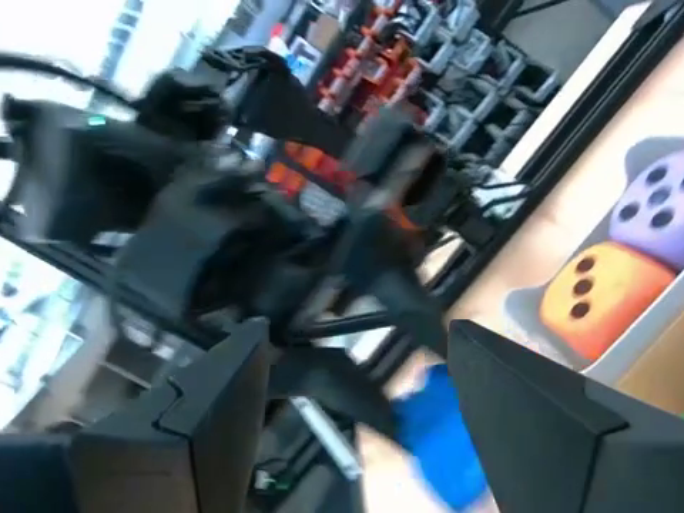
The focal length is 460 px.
In the left-right direction, the purple die seen at (x=674, y=193) is displaced from the claw by 10 in to the right.
For alignment with the orange die seen at (x=596, y=287), the direction of travel is right.
Relative to the camera, the purple die seen at (x=674, y=193) sits at a depth of 13 in.
